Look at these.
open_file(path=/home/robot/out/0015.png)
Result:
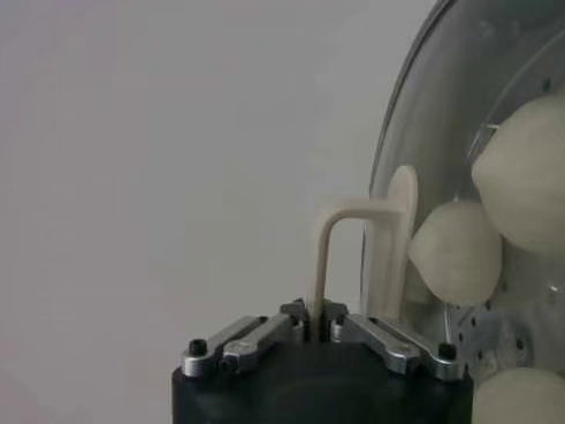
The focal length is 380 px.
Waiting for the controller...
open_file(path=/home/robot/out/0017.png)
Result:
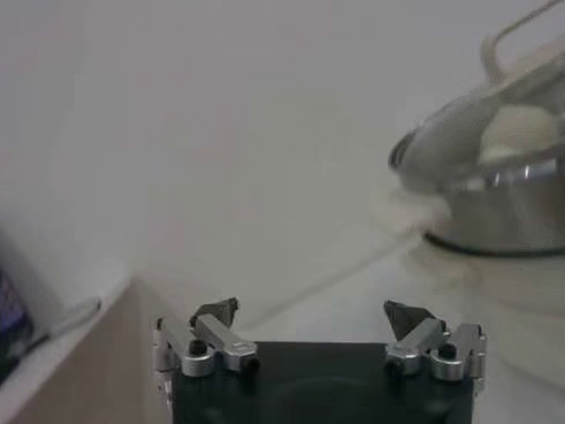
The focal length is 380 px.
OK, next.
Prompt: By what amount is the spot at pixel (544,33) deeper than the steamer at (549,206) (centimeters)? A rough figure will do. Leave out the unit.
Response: 33

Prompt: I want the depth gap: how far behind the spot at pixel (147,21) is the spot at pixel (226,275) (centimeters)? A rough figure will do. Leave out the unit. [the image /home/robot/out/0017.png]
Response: 12

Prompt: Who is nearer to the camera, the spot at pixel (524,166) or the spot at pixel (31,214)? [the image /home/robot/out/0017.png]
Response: spot at pixel (524,166)

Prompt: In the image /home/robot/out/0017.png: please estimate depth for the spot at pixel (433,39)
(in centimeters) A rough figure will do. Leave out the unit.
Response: 56

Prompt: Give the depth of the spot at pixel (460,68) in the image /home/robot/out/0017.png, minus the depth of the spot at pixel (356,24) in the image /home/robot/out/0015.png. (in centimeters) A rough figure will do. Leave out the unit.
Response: 12

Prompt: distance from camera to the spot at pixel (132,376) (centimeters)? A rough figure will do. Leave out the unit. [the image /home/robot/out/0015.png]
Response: 50

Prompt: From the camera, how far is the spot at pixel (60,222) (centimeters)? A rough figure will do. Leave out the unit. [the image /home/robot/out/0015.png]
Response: 47

